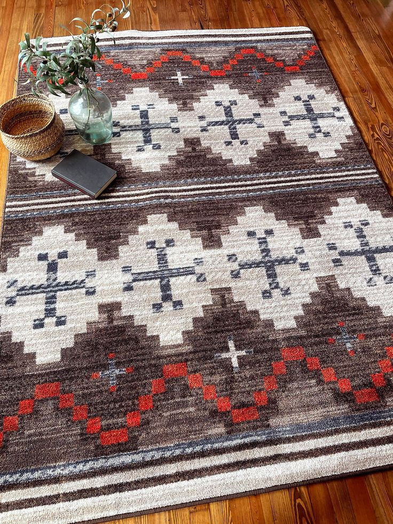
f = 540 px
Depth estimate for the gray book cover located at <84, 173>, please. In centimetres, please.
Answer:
Around 197.5 cm.
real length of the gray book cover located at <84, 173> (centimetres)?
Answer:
It's 20.6 cm long.
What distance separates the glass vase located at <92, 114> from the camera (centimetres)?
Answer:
About 196.0 cm from the camera.
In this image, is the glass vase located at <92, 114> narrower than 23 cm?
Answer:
Yes
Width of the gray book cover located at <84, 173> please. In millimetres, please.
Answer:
roughly 130 mm
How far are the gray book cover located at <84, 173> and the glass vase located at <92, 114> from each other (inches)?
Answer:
That's roughly 8.5 in.
